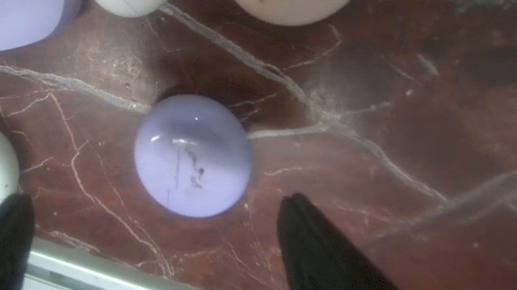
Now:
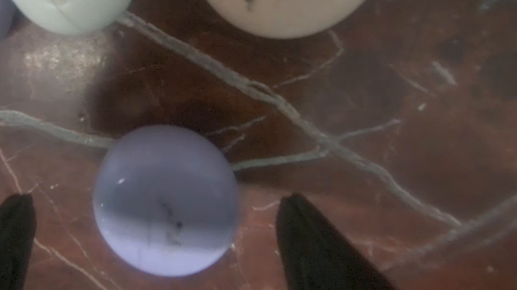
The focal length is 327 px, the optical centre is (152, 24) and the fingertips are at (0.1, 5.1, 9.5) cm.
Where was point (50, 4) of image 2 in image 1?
out of view
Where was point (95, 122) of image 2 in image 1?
[138, 91]
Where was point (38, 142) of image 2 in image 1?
[92, 105]
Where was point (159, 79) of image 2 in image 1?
[191, 58]
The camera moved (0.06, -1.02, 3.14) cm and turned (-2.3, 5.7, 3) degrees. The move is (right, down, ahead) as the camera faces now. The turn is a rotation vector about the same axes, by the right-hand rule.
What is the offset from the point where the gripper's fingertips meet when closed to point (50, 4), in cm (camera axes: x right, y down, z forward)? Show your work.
Same point in image 1: out of view, so can't triangulate
Depth: about 8.8 cm
Right of the camera = (x - centre x) * depth / focal length = (50 - 152) * 8.8 / 327 = -2.7 cm
Down from the camera = (y - centre y) * depth / focal length = (4 - 24) * 8.8 / 327 = -0.5 cm
Offset = (right, down, depth) - fingertips = (-2.7, -0.5, 8.8) - (0.1, 5.1, 9.5) = (-2.8, -5.6, -0.7) cm
Would the fingertips close on that exact spot? no
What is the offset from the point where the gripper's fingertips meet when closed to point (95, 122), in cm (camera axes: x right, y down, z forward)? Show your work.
Same point in image 1: (138, 91)
Lens distortion: small
Corrected for the turn = (138, 91) rotated by (2.3, -5.7, -3) degrees = (109, 79)
Parallax in y = 79 - 122 = -43 px
Pixels from centre = 79 - 24 = 55 px
Depth = (focal length * move down - pixels from centre * move ahead) / parallax = (327 * (-1.02) - 55 * 3.14) / (-43) = (-333.54 - 172.7) / (-43) = -506.24 / (-43) = 11.8 cm
Right of the camera: about -2.1 cm
Down from the camera: about 3.3 cm
Offset = (right, down, depth) - fingertips = (-2.1, 3.3, 11.8) - (0.1, 5.1, 9.5) = (-2.2, -1.8, 2.3) cm
Would the fingertips close on that exact spot? no
